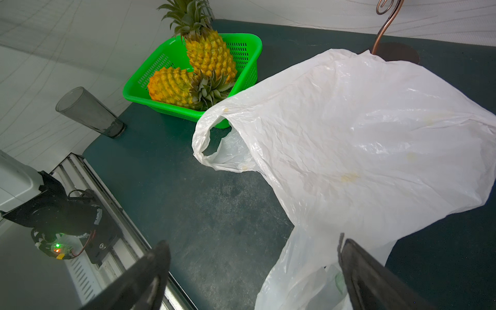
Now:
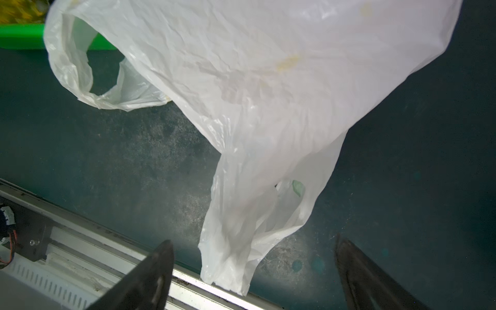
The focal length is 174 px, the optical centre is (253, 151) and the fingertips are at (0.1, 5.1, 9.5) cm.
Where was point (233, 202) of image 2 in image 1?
[299, 267]
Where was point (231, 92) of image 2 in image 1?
[309, 186]
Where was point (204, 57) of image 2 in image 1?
[293, 158]
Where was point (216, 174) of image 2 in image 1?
[289, 240]
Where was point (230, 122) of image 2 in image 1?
[306, 206]
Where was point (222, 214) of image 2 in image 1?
[286, 274]
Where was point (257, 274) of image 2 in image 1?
out of view
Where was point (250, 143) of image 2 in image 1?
[319, 225]
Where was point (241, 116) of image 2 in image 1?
[315, 204]
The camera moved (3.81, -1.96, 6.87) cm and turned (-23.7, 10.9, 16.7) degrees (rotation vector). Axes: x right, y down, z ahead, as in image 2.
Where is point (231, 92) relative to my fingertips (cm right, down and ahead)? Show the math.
Match in image 1: (309, 186)
Lens distortion: small
With the camera's turn undone = (309, 186) rotated by (23.7, -10.9, -16.7) degrees = (272, 101)
Shift in x = 272 − 231 = 41 px
Pixels from centre = 272 − 253 = 19 px
Depth = (focal length × move right − pixels from centre × move ahead) / shift = (174 × 3.81 − 19 × 6.87) / 41 = (662.94 − 130.53) / 41 = 532.41 / 41 = 13.0 cm
Right of the camera ≈ -1.7 cm
Down from the camera ≈ -4.1 cm
Offset = (right, down, depth) − fingertips = (-1.7, -4.1, 13.0) − (0.1, 5.1, 9.5) = (-1.8, -9.2, 3.5) cm
If I closed now, would that point be between the fingertips? no
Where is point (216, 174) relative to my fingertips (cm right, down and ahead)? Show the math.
Match in image 1: (289, 240)
Lens distortion: small
With the camera's turn undone = (289, 240) rotated by (23.7, -10.9, -16.7) degrees = (265, 153)
Shift in x = 265 − 216 = 49 px
Pixels from centre = 265 − 253 = 12 px
Depth = (focal length × move right − pixels from centre × move ahead) / shift = (174 × 3.81 − 12 × 6.87) / 49 = (662.94 − 82.44) / 49 = 580.5 / 49 = 11.8 cm
Right of the camera = (x − centre x) × depth / focal length = (216 − 253) × 11.8 / 174 = -2.5 cm
Down from the camera = (y − centre y) × depth / focal length = (174 − 151) × 11.8 / 174 = 1.6 cm
Offset = (right, down, depth) − fingertips = (-2.5, 1.6, 11.8) − (0.1, 5.1, 9.5) = (-2.6, -3.5, 2.3) cm
If I closed now, would that point be between the fingertips? no
